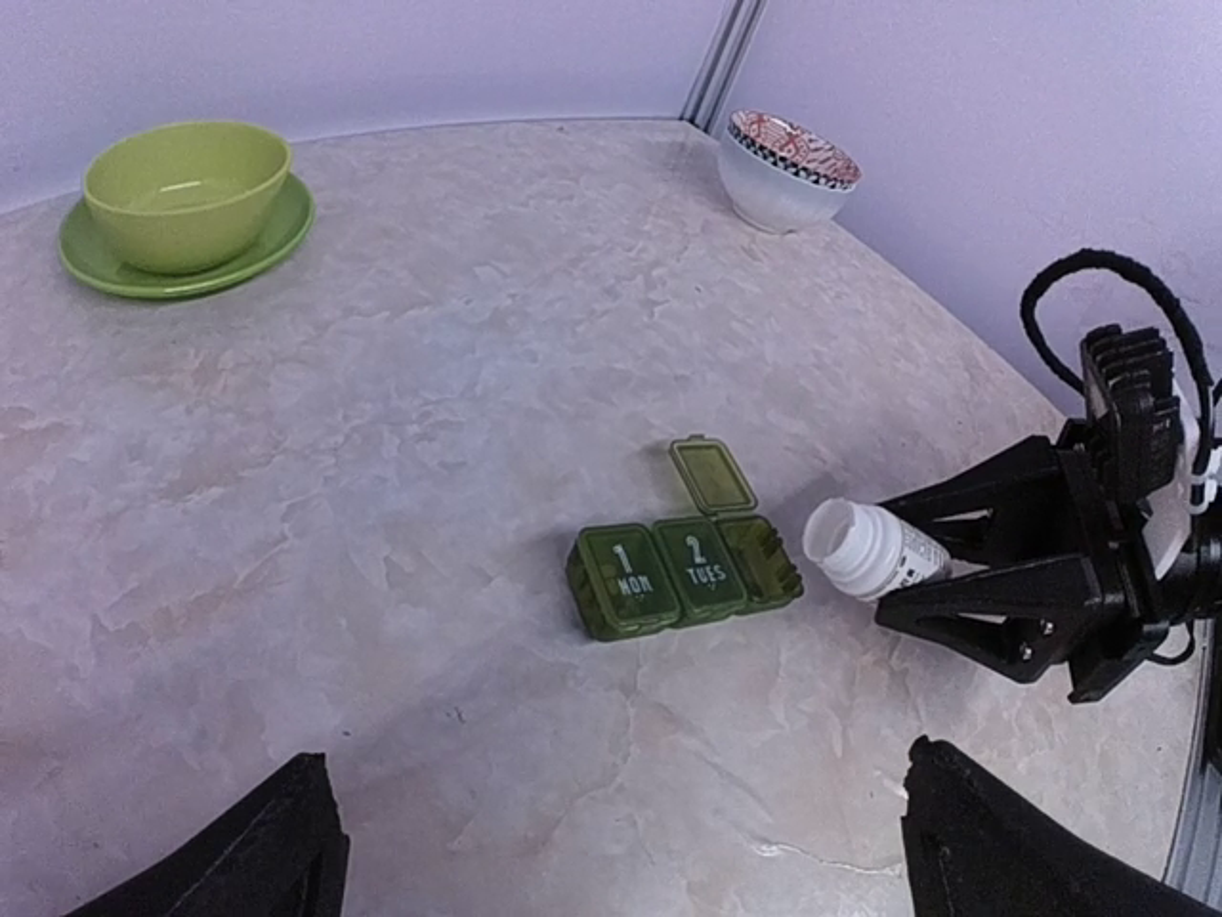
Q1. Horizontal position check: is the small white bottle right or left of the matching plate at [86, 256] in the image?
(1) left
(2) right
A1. 2

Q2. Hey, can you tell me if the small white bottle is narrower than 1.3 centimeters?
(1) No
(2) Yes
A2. 1

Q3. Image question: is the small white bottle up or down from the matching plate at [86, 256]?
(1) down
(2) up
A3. 1

